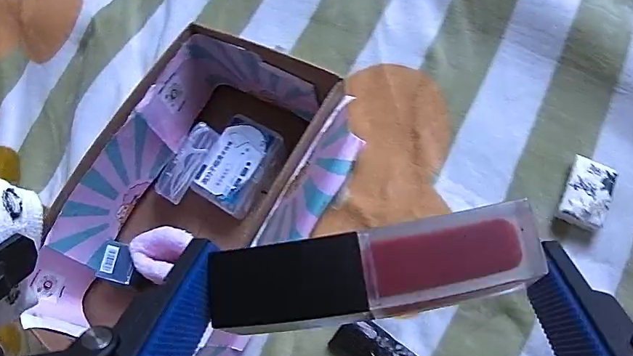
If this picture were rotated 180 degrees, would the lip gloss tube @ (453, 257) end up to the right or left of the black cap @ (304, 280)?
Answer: left
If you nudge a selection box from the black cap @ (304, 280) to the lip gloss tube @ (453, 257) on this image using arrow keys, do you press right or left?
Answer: right
